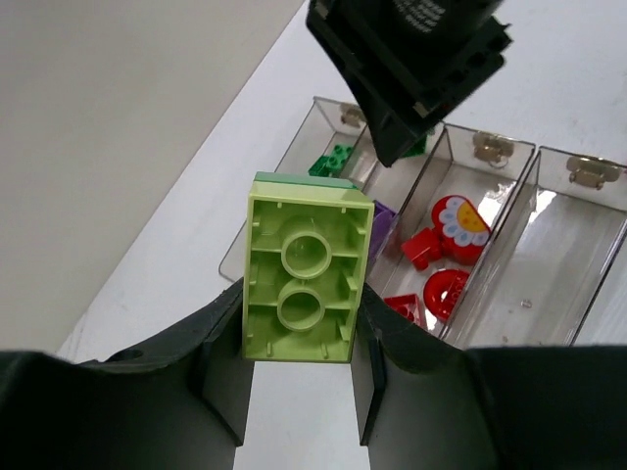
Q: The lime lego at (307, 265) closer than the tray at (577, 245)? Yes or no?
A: yes
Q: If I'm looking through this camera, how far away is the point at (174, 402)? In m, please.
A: Its depth is about 0.060 m.
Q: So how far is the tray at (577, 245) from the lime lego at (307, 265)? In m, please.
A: The distance is about 0.325 m.
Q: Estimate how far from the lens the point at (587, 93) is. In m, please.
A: That's 0.374 m.
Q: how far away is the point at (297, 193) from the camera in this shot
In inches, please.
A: Roughly 4.0 in from the viewpoint.
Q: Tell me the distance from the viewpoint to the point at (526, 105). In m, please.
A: Looks like 0.397 m.
